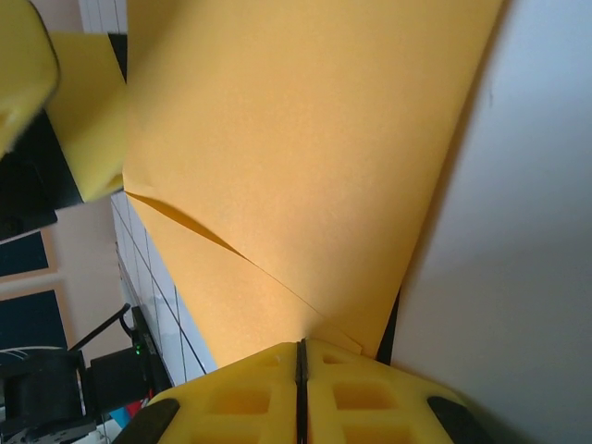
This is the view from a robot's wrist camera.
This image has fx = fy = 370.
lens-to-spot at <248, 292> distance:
118 millimetres.
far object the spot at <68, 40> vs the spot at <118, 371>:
The spot at <118, 371>.
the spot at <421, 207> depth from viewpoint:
64 millimetres.
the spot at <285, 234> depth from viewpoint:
95 millimetres.
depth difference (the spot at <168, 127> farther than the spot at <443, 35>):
62 millimetres.
